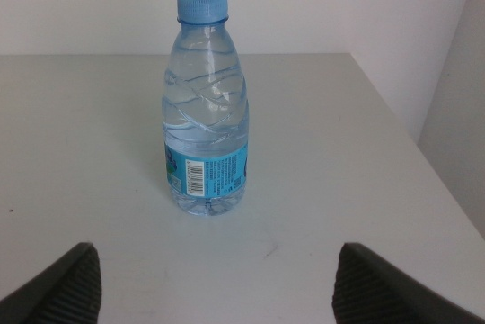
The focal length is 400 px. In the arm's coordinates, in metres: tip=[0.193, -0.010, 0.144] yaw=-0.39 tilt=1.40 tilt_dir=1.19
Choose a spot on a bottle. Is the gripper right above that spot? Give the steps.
Bottle: at (204, 100)
Where the gripper would land: below the image
Error right in the image ~ -0.003 m
Error up in the image ~ 0.165 m
Image right, in the arm's axes = (cos(yaw), sin(yaw)) = (cos(-0.39), sin(-0.39)) = (0.925, -0.380)
Image up, in the arm's axes = (-sin(yaw), cos(yaw)) = (0.380, 0.925)
Move = error right * image right + error up * image up = -0.003 * (0.925, -0.380) + 0.165 * (0.380, 0.925) = (0.060, 0.154) m
Goal = tip + move = (0.193, -0.010) + (0.060, 0.154) = (0.253, 0.144) m
Distance to move = sqrt(0.060**2 + 0.154**2) = 0.165 m
Lined up (within 0.02 m)? 0.165 >= 0.02, so no
